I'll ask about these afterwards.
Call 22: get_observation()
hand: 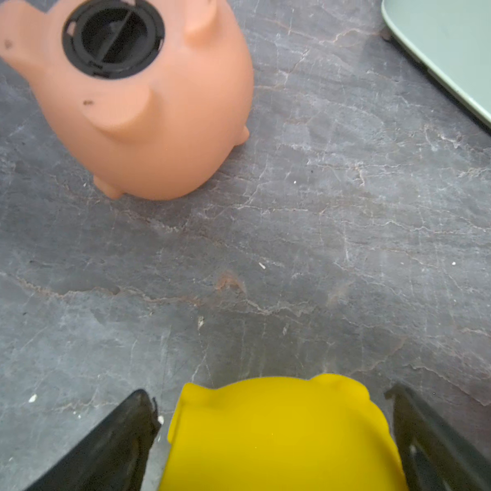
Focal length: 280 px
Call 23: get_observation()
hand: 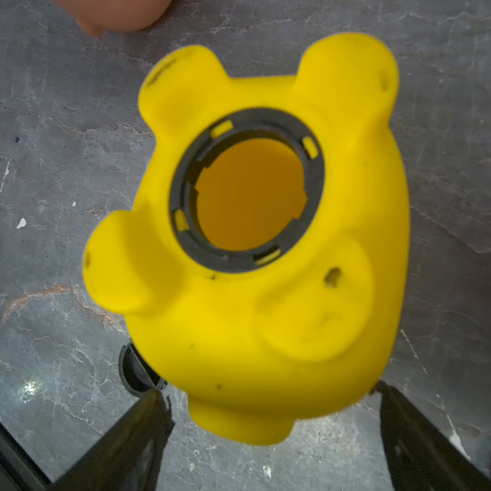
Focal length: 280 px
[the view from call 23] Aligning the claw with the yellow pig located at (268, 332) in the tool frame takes 0 centimetres to the left and 5 centimetres up.
